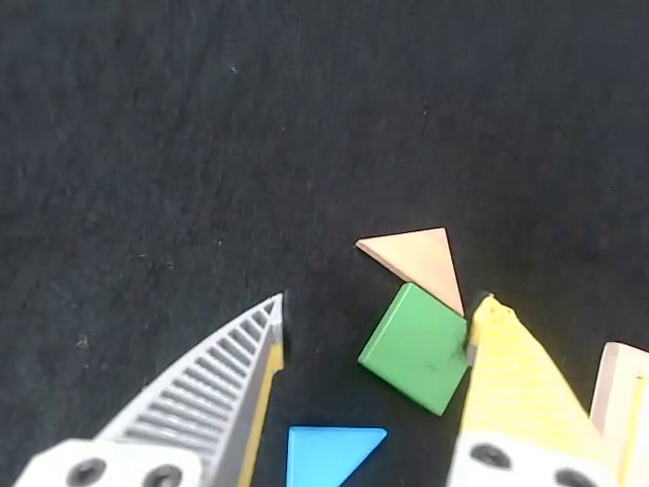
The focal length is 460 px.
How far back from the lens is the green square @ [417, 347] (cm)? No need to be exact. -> ~17 centimeters
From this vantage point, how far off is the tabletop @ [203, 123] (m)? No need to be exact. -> ~0.18 meters
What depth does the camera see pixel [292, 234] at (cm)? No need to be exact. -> ~17 centimeters
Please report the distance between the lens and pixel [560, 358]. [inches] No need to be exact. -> ~7 inches
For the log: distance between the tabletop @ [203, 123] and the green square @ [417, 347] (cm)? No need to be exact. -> ~12 centimeters
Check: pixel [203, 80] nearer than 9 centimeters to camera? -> No
